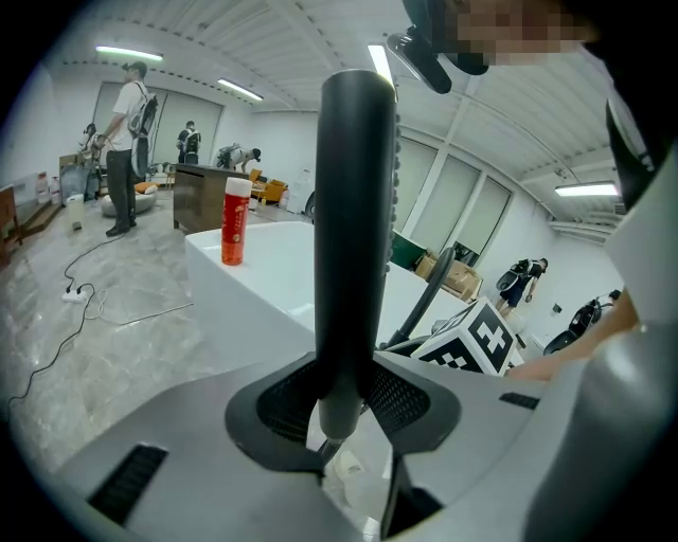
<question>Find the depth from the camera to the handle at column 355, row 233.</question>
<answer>Around 0.063 meters.</answer>
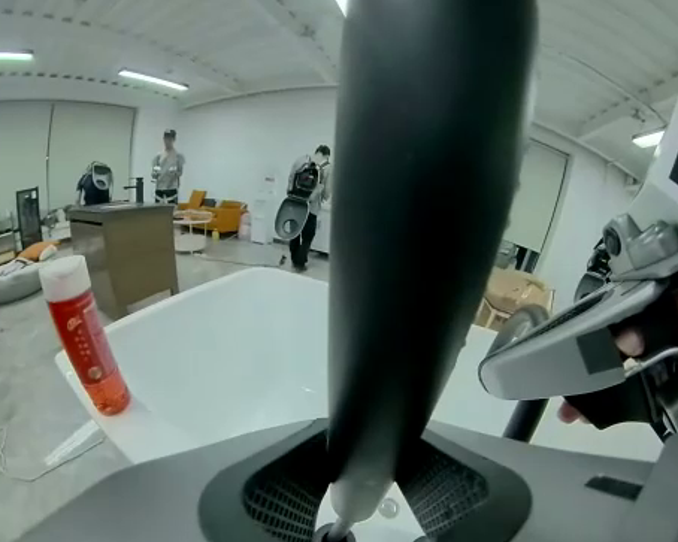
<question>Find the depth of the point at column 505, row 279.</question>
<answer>Around 1.933 meters.</answer>
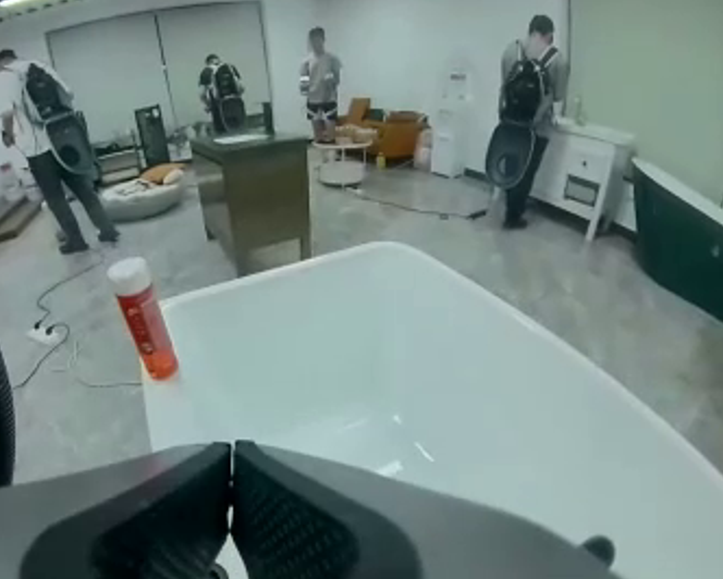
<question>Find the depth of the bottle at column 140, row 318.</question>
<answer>Around 0.403 meters.</answer>
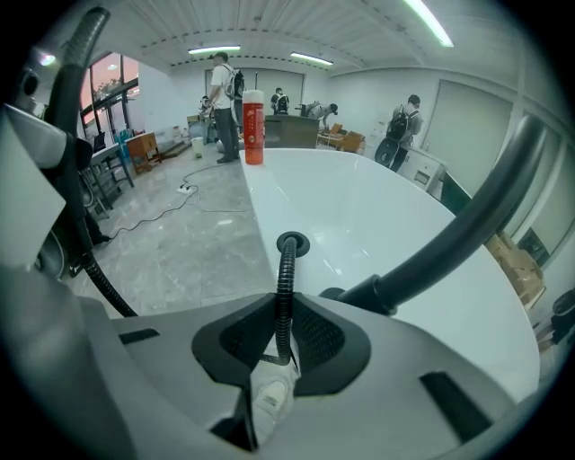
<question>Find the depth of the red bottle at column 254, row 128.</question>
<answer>Around 0.324 meters.</answer>
